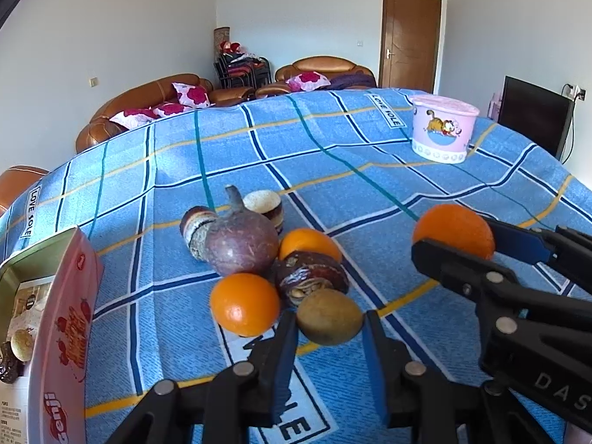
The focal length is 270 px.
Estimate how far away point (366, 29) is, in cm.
288.1
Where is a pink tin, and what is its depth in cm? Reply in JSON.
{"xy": [444, 121], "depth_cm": 29.3}
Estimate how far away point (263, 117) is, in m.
0.35
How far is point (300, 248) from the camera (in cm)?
15.6
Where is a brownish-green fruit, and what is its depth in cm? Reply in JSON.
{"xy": [328, 317], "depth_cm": 10.9}
